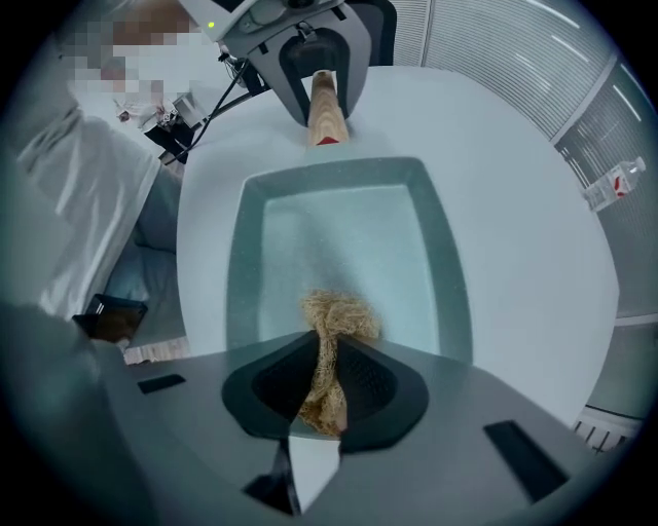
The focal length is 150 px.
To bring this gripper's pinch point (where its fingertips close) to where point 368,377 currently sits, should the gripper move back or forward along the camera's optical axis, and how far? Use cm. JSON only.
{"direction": "back", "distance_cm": 4.3}

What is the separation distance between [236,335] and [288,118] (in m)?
0.284

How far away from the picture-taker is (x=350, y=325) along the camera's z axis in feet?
0.355

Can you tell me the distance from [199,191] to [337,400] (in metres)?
0.288

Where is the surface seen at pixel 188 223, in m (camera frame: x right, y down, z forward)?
(-0.189, -0.048, 0.162)

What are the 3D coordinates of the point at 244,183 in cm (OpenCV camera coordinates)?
(-7.5, -6.6, 11.7)

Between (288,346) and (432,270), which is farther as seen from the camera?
(432,270)

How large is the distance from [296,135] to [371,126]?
9.8 centimetres

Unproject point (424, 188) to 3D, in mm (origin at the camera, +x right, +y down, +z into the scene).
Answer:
(75, -57, 108)

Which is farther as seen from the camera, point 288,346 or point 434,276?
point 434,276

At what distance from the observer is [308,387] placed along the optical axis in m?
0.087

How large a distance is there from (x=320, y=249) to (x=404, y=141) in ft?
0.541

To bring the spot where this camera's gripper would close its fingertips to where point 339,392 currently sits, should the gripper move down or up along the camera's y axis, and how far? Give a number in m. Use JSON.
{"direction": "down", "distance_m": 0.042}

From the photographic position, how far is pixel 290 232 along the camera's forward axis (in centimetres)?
13.4

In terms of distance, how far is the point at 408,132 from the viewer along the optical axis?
0.499ft

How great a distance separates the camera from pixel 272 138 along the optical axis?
17.6 centimetres

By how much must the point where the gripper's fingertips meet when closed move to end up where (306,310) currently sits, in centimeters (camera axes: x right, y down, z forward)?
(-1.2, -1.2, 1.3)

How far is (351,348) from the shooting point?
0.275ft

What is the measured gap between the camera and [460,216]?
118 mm

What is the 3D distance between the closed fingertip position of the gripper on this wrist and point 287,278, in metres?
0.050

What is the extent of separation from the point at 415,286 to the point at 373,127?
0.639ft

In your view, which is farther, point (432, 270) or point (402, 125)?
point (402, 125)

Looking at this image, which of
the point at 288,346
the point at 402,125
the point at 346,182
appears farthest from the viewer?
the point at 402,125

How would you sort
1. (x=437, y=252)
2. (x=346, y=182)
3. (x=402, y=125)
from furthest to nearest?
(x=402, y=125)
(x=346, y=182)
(x=437, y=252)

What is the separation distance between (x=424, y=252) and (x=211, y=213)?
23.0 cm

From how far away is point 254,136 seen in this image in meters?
0.185

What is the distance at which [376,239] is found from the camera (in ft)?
0.400
